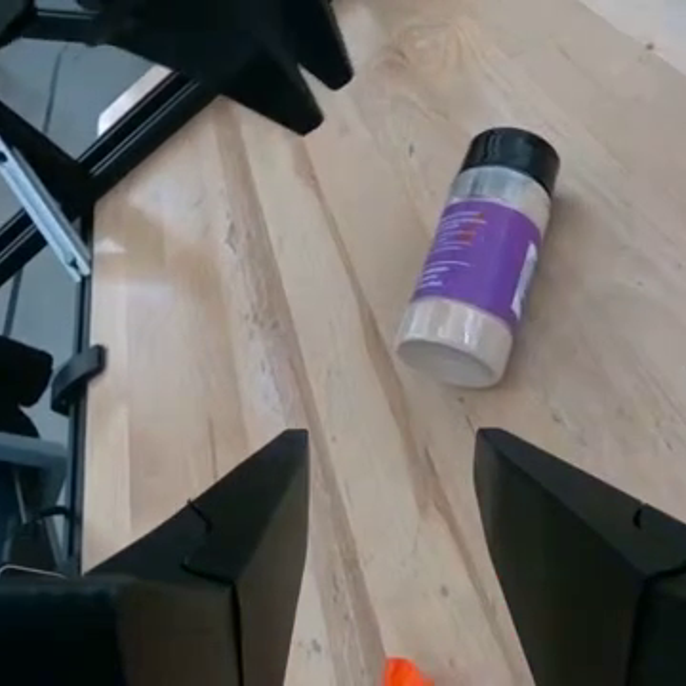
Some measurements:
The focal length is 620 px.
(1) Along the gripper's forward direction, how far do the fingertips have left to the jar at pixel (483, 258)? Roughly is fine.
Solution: 15 centimetres
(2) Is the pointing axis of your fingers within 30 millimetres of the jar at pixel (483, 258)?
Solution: no
